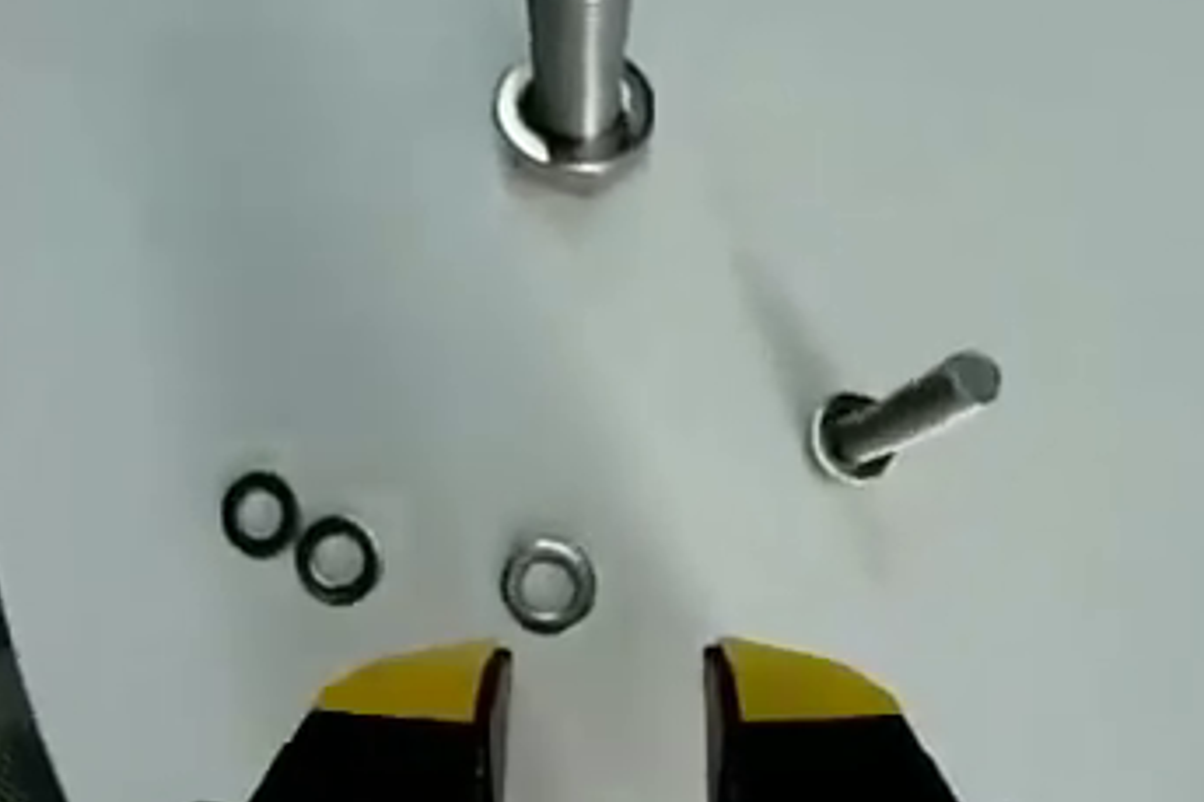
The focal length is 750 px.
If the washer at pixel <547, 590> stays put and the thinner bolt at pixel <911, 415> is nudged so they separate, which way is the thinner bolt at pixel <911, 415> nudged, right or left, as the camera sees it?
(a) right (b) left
(a) right
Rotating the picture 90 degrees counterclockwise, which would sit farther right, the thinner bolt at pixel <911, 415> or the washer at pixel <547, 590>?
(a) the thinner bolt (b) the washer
(b) the washer
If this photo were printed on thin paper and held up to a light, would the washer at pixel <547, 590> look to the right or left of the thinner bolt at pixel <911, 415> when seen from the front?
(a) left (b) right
(a) left
